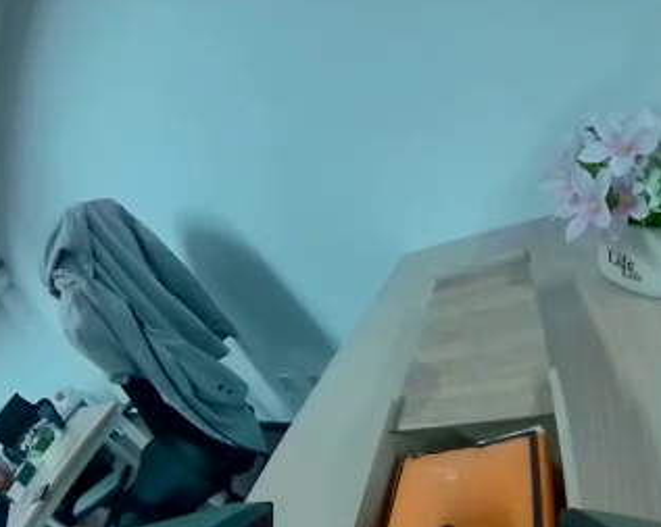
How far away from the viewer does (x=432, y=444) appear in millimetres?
163

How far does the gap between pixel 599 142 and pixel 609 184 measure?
0.042 metres

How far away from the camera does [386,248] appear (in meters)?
0.715

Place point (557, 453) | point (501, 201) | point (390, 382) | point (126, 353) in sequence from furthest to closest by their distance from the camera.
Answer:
point (126, 353)
point (501, 201)
point (390, 382)
point (557, 453)

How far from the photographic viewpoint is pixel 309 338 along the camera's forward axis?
0.972 meters

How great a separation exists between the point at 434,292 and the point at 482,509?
245 millimetres

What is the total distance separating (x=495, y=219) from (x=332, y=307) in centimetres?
47.9

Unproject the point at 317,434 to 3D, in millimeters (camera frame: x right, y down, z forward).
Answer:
(-21, 186, 318)

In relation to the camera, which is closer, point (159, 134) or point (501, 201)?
point (501, 201)

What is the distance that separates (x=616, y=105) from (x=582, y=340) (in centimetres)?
43.4

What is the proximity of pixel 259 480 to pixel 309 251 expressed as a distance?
588 millimetres

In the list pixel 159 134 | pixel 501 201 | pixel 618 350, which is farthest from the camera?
pixel 159 134

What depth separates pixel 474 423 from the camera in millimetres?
148

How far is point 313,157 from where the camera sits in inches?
28.03

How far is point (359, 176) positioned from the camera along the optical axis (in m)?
0.679

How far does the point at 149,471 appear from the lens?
82.4 cm

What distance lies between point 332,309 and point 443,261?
39.2 centimetres

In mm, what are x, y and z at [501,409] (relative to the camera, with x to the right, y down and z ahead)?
(95, 80, 146)

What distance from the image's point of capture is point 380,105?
0.600m

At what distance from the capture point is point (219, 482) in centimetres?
78.6

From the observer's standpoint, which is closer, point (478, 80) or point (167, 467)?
point (478, 80)

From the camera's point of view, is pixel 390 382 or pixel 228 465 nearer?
pixel 390 382

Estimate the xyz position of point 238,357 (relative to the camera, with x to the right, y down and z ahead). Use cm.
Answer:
(-36.9, 35.0, 121.9)
